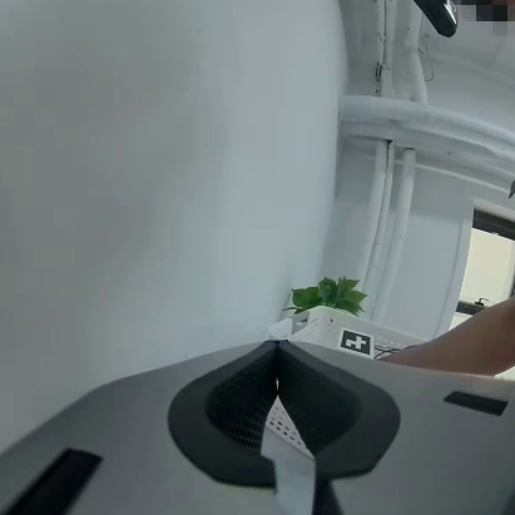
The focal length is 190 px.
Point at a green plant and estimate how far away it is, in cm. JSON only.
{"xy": [338, 295], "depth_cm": 66.0}
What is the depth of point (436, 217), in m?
1.18
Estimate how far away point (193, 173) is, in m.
0.22
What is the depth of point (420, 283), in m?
1.21
